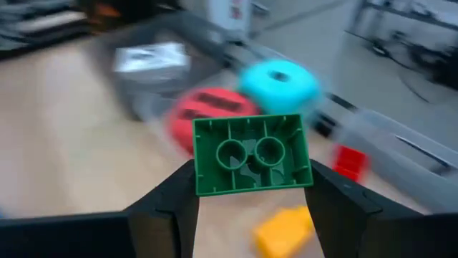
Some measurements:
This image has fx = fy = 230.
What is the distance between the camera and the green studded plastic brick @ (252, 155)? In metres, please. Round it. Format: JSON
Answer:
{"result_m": 0.10}
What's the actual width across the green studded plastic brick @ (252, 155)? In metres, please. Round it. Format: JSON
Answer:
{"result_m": 0.03}
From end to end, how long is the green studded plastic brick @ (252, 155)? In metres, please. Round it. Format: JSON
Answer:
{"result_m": 0.05}
